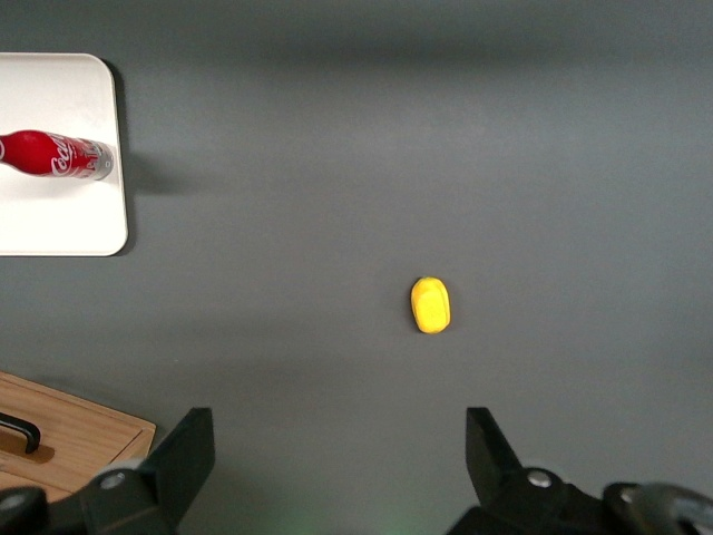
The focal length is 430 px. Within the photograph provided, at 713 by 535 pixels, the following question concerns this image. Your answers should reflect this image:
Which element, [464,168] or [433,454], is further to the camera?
[433,454]

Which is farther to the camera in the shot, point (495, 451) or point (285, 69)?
point (285, 69)

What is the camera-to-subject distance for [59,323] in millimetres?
626

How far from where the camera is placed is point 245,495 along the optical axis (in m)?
0.678

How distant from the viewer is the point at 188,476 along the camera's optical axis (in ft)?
0.397

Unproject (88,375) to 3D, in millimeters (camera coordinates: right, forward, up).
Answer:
(-412, 641, -161)

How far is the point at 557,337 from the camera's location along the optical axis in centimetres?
63.6

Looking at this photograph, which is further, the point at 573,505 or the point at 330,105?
the point at 330,105

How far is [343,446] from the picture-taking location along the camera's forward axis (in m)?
0.664

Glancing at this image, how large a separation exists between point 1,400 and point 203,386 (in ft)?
0.851

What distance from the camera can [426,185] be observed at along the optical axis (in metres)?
0.595

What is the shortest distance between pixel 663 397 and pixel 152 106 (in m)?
0.860

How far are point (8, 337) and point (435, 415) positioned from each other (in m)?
0.648

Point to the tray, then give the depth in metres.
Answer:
(56, 217), 0.599 metres

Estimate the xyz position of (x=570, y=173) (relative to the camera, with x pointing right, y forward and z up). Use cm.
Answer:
(29.1, 59.4, 13.2)

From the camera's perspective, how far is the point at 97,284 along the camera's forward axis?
2.023 ft

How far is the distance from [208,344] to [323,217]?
0.254 m

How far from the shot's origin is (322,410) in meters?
0.653
